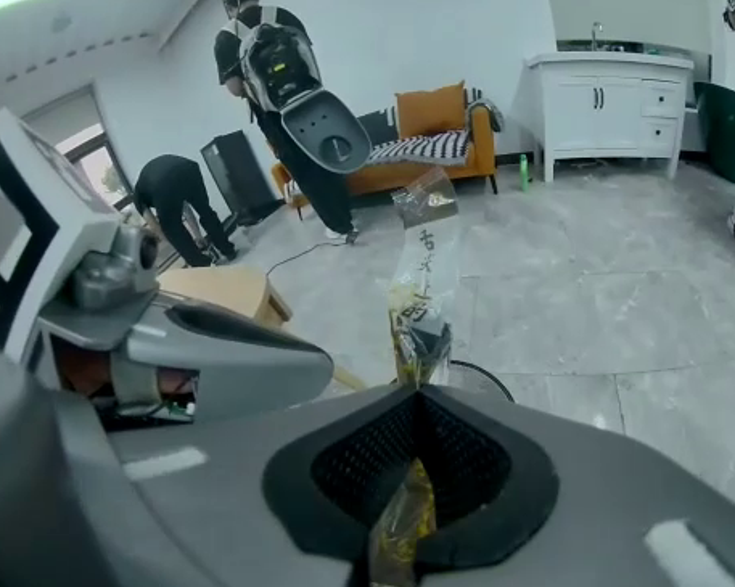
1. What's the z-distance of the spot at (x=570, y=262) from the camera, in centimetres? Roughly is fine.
70 centimetres
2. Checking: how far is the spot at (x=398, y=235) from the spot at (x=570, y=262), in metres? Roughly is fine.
0.86 metres
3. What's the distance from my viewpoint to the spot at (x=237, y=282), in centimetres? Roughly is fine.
50 centimetres
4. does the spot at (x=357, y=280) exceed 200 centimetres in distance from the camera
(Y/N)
N
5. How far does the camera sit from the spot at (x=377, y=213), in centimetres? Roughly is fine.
164 centimetres
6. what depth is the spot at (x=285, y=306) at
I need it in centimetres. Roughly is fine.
54 centimetres
